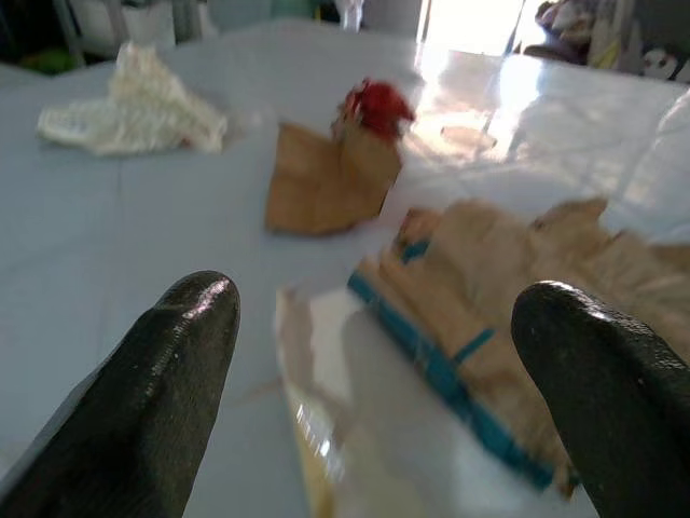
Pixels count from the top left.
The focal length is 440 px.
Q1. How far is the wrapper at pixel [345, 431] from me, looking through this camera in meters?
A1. 0.143

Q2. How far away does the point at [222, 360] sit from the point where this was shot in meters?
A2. 0.090

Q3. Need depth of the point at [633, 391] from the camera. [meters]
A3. 0.067

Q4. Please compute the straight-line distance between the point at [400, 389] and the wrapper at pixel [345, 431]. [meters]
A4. 0.026

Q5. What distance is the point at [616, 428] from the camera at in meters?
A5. 0.070

